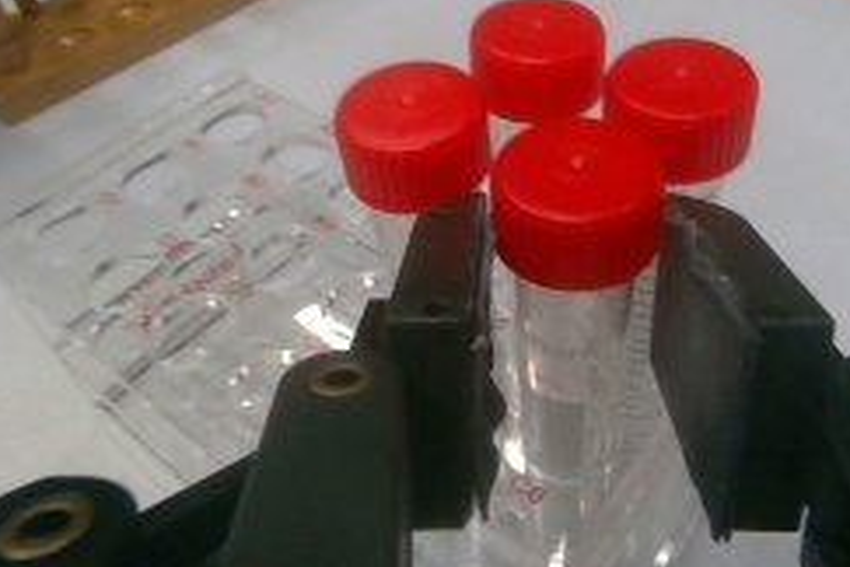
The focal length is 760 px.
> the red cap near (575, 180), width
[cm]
1.7cm
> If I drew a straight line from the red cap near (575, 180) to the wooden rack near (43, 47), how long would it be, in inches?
13.7in
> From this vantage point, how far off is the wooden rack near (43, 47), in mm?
341mm
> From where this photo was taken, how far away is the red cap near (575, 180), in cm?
7.6cm
